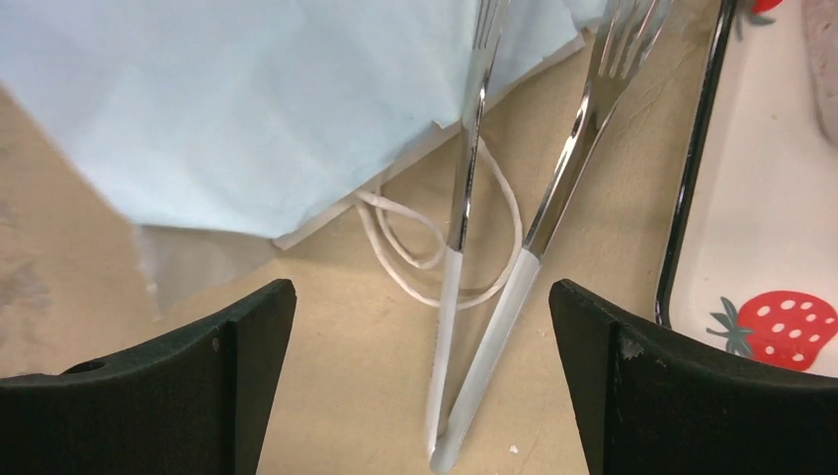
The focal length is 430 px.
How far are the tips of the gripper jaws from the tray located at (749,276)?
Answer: Approx. 7.6 inches
